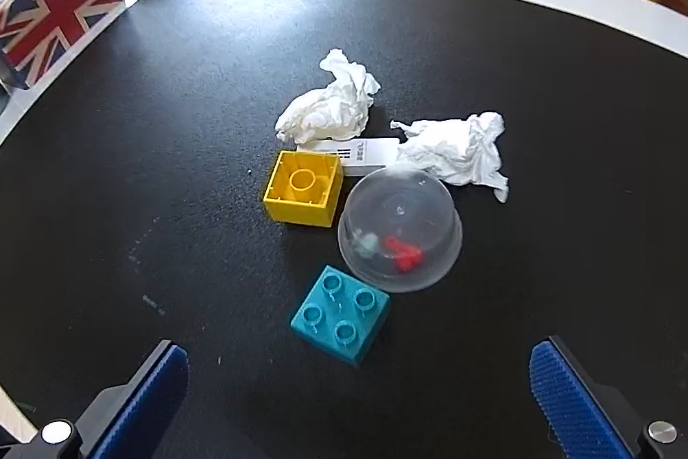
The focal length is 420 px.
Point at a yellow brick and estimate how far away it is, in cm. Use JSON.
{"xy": [304, 188], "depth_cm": 21.2}
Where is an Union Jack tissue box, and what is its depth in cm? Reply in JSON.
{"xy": [49, 9], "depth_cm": 31.6}
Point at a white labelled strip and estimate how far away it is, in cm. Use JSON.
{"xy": [365, 154], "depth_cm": 22.5}
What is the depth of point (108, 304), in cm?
20.6
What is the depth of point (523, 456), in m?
0.15
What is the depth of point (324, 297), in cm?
17.8
